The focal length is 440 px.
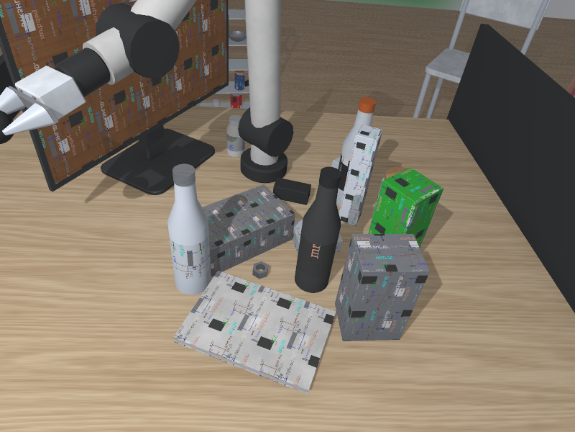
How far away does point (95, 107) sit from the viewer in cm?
77.7

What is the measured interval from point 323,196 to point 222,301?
240mm

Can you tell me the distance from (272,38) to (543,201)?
1.986ft

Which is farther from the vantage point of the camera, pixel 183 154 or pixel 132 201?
pixel 183 154

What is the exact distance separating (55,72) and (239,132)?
0.43m

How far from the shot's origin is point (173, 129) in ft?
3.65

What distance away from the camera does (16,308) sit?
26.78 inches

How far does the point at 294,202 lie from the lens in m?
0.93

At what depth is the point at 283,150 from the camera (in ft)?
3.12

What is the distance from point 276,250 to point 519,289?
449mm

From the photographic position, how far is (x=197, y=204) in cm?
63.4

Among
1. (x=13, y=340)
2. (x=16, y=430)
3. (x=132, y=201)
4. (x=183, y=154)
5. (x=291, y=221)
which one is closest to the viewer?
(x=16, y=430)

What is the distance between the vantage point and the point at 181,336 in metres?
0.65

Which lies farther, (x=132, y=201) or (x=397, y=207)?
(x=132, y=201)

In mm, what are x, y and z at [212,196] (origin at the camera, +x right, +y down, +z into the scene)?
(-159, -42, 926)

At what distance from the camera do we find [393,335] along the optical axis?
0.69 m

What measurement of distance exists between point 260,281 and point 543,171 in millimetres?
594

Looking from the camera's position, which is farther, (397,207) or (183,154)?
(183,154)

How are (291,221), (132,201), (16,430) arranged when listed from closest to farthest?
(16,430) < (291,221) < (132,201)

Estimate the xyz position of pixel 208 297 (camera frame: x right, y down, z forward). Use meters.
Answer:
(-0.128, 0.132, 0.712)

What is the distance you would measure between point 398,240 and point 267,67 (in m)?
0.41

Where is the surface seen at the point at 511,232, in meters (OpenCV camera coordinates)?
(0.468, 0.035, 0.918)

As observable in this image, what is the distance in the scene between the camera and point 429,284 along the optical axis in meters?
0.79
